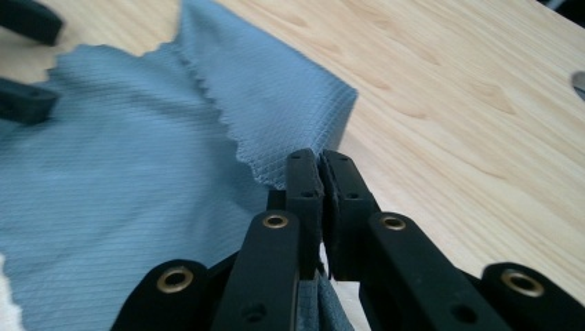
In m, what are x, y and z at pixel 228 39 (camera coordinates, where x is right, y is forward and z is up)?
(-0.040, 0.191, 0.081)

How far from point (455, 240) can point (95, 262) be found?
18.8 centimetres

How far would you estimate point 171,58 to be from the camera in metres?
0.20

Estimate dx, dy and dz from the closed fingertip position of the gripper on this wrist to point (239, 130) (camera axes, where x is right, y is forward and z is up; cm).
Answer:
(-3.8, 5.6, 2.8)

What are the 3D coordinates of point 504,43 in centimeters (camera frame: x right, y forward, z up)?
(19.1, 26.7, 11.1)

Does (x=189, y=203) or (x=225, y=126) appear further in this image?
(x=225, y=126)

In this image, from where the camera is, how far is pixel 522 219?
0.603 feet

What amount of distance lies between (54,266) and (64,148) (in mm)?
64

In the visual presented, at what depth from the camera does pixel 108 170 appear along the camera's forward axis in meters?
0.16

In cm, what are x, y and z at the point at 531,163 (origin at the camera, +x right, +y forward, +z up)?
(16.7, 20.6, 0.2)

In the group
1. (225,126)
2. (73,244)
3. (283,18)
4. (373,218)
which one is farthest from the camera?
(283,18)

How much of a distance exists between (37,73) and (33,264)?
0.395ft

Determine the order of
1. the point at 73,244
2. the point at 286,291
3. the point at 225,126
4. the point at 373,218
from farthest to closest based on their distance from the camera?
1. the point at 225,126
2. the point at 73,244
3. the point at 373,218
4. the point at 286,291

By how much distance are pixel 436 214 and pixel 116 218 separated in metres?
0.17

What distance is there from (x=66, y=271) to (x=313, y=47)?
206mm

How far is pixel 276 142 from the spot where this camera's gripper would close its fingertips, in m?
0.04

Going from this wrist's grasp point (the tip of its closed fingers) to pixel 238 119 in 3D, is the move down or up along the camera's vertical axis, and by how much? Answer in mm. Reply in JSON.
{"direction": "up", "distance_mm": 35}

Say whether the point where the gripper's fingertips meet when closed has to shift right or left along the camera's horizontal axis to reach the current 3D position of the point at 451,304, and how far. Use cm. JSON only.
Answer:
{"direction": "right", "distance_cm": 1.7}

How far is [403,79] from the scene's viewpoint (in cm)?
22.7

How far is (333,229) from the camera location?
8.2 cm

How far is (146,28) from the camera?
215mm

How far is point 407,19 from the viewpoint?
0.26 meters

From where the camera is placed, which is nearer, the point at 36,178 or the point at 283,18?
the point at 36,178

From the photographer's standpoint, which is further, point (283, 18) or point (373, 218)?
point (283, 18)

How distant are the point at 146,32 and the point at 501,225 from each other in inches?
10.56

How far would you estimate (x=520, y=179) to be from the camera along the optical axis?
198 mm

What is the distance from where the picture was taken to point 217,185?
0.16 metres
